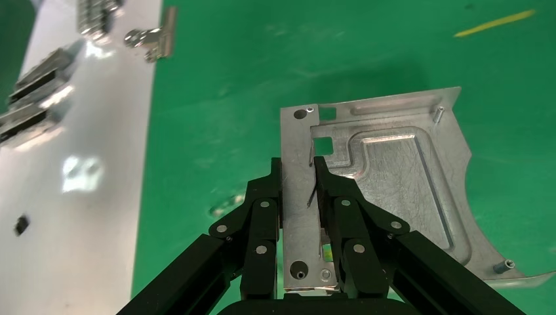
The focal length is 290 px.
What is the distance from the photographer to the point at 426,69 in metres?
0.205

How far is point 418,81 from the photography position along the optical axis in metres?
0.204

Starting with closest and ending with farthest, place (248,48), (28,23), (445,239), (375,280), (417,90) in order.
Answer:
1. (375,280)
2. (445,239)
3. (417,90)
4. (248,48)
5. (28,23)

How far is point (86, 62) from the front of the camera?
0.490 meters

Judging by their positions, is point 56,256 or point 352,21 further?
point 56,256

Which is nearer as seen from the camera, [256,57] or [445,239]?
[445,239]

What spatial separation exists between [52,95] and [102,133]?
0.159 m

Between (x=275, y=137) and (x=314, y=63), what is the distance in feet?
0.235

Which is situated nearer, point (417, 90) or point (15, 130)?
point (417, 90)

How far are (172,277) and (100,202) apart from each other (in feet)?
1.207

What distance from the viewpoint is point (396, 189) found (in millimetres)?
169

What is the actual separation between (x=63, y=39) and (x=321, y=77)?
555 millimetres

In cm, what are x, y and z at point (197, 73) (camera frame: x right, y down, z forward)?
(-7.9, -8.4, 27.4)

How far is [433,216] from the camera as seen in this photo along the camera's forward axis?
15.7 cm

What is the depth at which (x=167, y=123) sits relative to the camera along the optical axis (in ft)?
0.868

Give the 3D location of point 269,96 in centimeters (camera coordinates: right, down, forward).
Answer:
(-0.8, -5.4, 23.9)

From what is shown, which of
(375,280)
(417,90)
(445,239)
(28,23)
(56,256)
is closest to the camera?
(375,280)

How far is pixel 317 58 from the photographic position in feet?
0.780

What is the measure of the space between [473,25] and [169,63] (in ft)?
0.879

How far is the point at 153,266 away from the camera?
0.218 m

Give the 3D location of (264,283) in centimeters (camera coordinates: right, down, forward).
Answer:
(-0.4, 3.6, 8.4)

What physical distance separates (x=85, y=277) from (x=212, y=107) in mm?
288

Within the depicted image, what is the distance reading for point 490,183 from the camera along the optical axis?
0.554 ft
